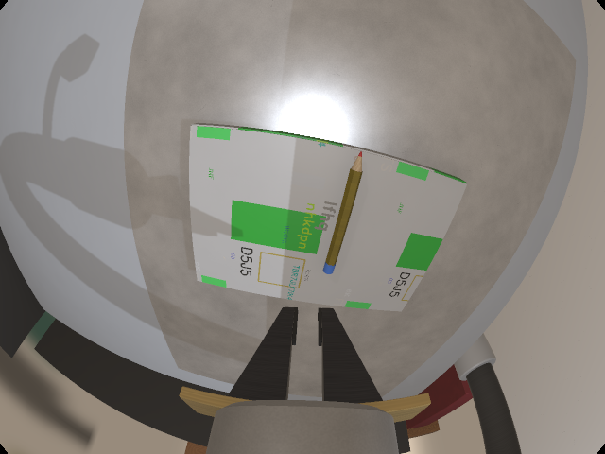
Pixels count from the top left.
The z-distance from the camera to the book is 16.7 centimetres.
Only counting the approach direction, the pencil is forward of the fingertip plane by 4.7 centimetres.
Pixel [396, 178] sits 10.7 centimetres from the gripper's fingertips.
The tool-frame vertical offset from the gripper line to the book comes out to 4.1 centimetres up.
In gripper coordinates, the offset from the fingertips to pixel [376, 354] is 9.9 centimetres right, 18.2 centimetres down and 7.3 centimetres forward.
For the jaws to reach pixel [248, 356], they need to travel 8.6 centimetres left, 19.5 centimetres down and 7.3 centimetres forward.
